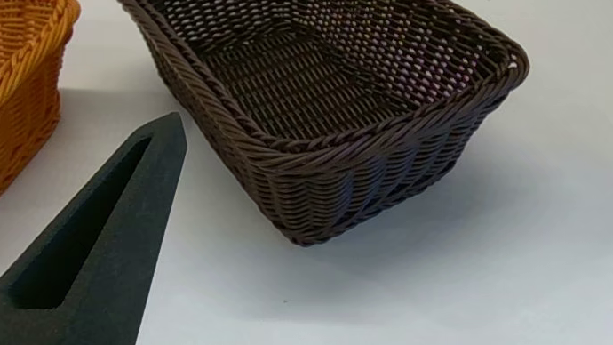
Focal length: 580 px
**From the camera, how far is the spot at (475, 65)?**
I'd say 0.357 metres.

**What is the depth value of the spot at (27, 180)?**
0.400 metres, roughly.

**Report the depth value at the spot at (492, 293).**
The spot at (492, 293) sits about 0.309 metres away.

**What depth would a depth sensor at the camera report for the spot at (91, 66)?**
0.507 metres from the camera.

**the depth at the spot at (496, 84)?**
I'd estimate 0.312 metres.

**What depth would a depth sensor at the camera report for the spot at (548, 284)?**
The spot at (548, 284) sits about 0.310 metres away.

